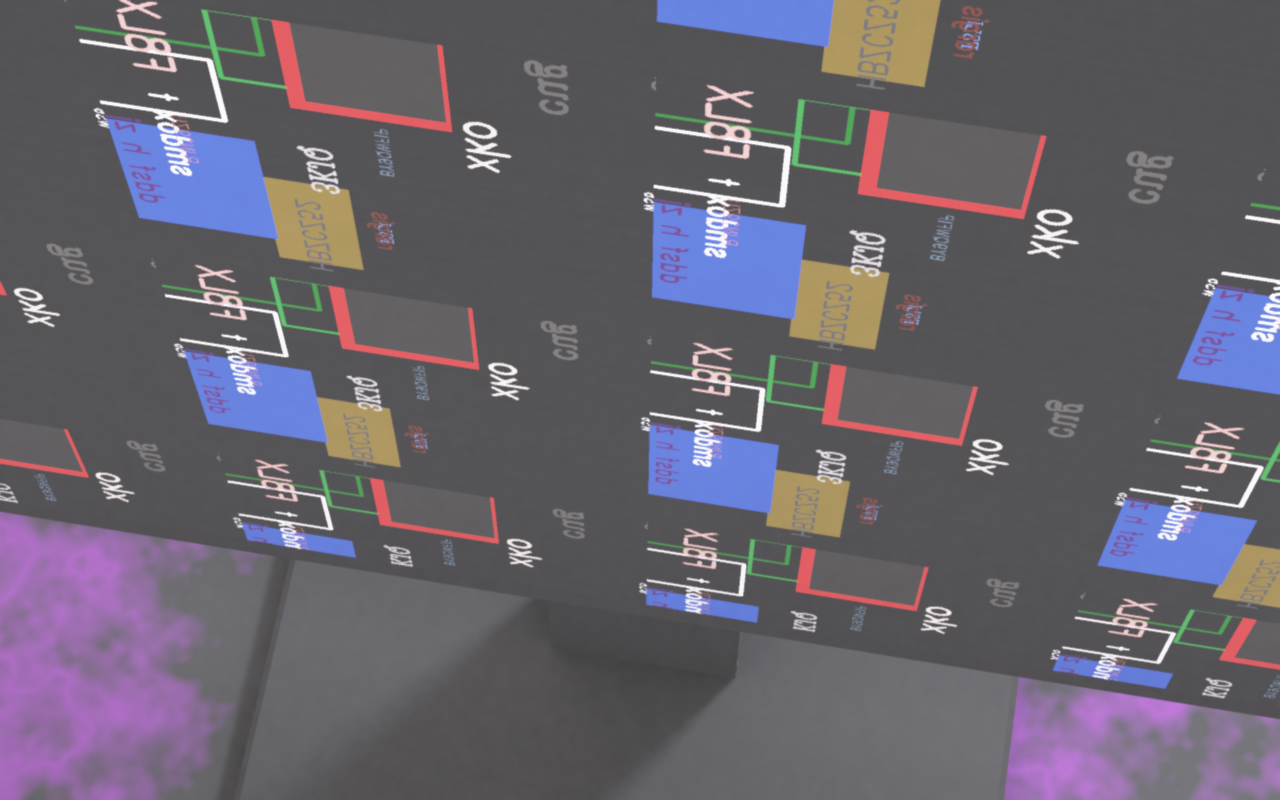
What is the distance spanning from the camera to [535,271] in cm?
59.8

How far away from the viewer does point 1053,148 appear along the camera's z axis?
1.692 ft

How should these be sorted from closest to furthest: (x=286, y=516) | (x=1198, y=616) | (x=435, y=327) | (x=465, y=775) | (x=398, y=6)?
(x=398, y=6) < (x=435, y=327) < (x=1198, y=616) < (x=286, y=516) < (x=465, y=775)

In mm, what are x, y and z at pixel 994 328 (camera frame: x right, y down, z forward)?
(72, -15, 586)

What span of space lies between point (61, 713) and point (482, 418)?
0.788ft

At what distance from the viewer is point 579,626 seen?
829mm

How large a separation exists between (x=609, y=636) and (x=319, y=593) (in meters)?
0.091

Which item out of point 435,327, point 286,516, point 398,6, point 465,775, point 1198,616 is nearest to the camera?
point 398,6

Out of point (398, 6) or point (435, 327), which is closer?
point (398, 6)

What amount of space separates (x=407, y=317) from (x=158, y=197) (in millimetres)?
64

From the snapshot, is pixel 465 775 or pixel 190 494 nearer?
pixel 190 494

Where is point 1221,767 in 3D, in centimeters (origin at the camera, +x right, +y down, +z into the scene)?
(17.1, 10.8, 84.7)

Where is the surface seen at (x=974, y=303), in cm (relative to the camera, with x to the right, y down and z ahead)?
(6.7, -1.9, 57.7)

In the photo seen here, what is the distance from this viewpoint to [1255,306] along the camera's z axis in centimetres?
55.8

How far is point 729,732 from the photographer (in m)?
0.841

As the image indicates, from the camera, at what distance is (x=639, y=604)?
2.542 ft

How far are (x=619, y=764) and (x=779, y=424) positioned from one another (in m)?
0.217

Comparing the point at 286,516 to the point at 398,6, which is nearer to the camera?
the point at 398,6

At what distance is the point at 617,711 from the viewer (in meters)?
0.843

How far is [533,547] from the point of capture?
74.7cm

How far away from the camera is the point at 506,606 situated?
0.856 m

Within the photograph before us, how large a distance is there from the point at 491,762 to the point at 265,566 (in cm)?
9.6

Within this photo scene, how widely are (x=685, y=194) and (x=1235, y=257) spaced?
0.105 metres
